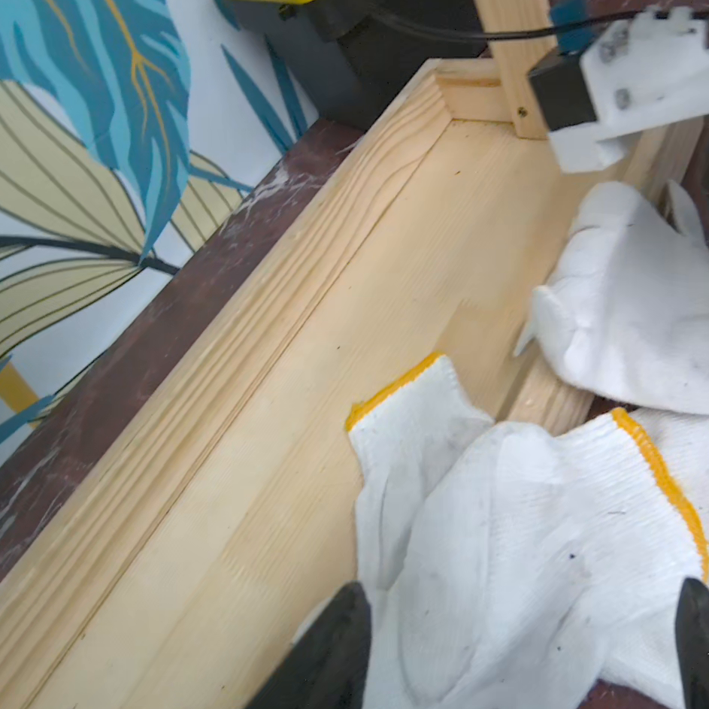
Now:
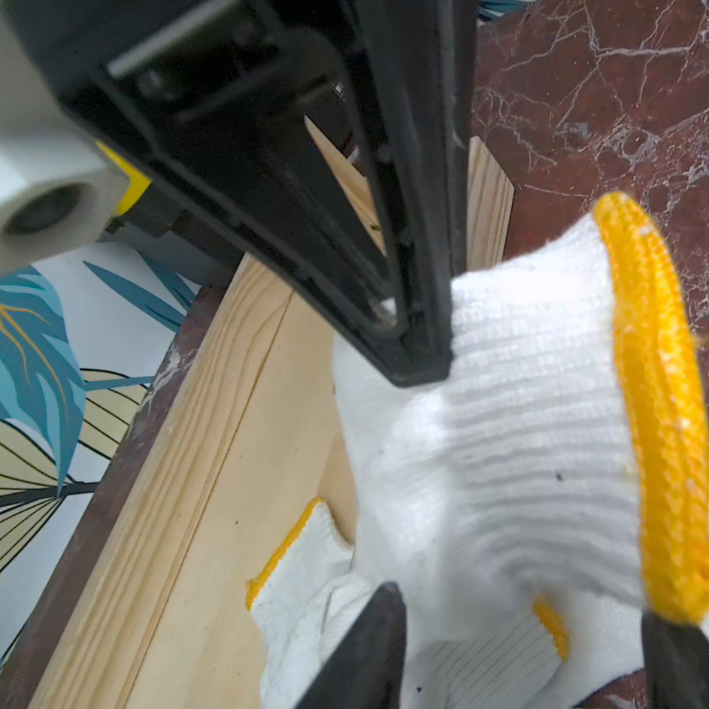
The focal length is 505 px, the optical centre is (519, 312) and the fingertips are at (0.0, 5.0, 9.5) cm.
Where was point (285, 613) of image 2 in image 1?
[390, 446]
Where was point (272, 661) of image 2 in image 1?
[373, 486]
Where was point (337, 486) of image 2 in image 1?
[459, 347]
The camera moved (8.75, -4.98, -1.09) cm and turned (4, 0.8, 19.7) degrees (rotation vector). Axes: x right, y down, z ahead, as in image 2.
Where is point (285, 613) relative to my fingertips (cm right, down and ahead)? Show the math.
In image 1: (390, 446)
Lens distortion: small
Without the rotation = (390, 446) rotated by (-4, -0.8, -19.7) degrees = (440, 523)
Parallax in x = 440 - 285 = 155 px
Pixels from centre = 440 - 519 = -79 px
Depth = (focal length * move right - pixels from centre * move ahead) / parallax = (505 * 8.75 - (-79) * (-1.09)) / 155 = (4418.75 - 86.11) / 155 = 4332.64 / 155 = 28.0 cm
Right of the camera: about -13.0 cm
Down from the camera: about 15.7 cm
Offset = (right, down, depth) - fingertips = (-13.0, 15.7, 28.0) - (0.0, 5.0, 9.5) = (-13.0, 10.7, 18.5) cm
Between the fingers? no
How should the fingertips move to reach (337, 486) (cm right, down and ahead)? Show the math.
In image 1: (459, 347)
Lens distortion: small
Without the rotation = (459, 347) rotated by (-4, -0.8, -19.7) degrees = (473, 402)
Parallax in x = 473 - 337 = 136 px
Pixels from centre = 473 - 519 = -46 px
Depth = (focal length * move right - pixels from centre * move ahead) / parallax = (505 * 8.75 - (-46) * (-1.09)) / 136 = (4418.75 - 50.14) / 136 = 4368.61 / 136 = 32.1 cm
Right of the camera: about -11.6 cm
Down from the camera: about 10.3 cm
Offset = (right, down, depth) - fingertips = (-11.6, 10.3, 32.1) - (0.0, 5.0, 9.5) = (-11.6, 5.3, 22.6) cm
Between the fingers? no
